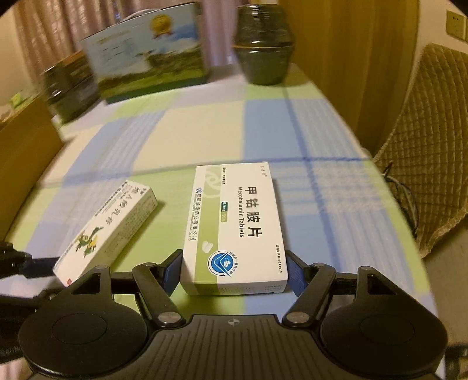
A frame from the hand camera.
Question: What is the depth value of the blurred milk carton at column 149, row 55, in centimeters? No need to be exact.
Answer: Looking through the camera, the blurred milk carton at column 149, row 55 is about 37 centimeters away.

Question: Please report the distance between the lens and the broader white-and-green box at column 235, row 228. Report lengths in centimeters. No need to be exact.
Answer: Measured from the camera, the broader white-and-green box at column 235, row 228 is 14 centimeters away.

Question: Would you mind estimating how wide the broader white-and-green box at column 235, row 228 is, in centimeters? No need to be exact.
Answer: Measured across, the broader white-and-green box at column 235, row 228 comes to 6 centimeters.

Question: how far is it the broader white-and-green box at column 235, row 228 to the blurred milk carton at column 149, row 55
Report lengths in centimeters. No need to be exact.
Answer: The direct distance between the broader white-and-green box at column 235, row 228 and the blurred milk carton at column 149, row 55 works out to 45 centimeters.

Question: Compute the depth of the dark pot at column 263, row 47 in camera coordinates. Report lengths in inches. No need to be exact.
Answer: Measured from the camera, the dark pot at column 263, row 47 is 13 inches away.

